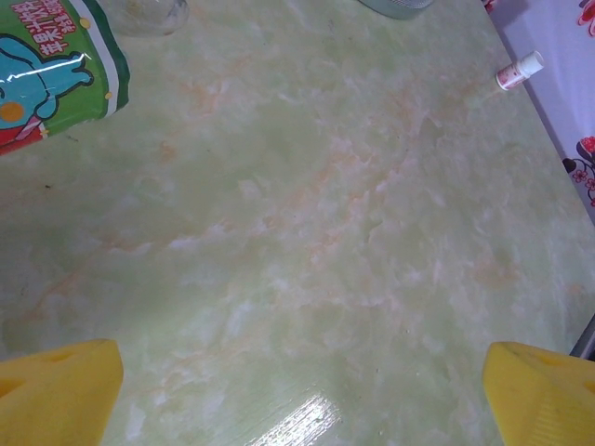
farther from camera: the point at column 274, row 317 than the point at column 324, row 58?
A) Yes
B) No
B
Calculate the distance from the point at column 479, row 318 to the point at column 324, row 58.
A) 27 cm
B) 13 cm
A
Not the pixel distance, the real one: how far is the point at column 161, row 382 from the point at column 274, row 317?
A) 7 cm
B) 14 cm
A
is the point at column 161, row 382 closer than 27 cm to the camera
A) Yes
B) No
A
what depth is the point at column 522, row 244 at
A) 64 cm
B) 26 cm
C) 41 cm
C
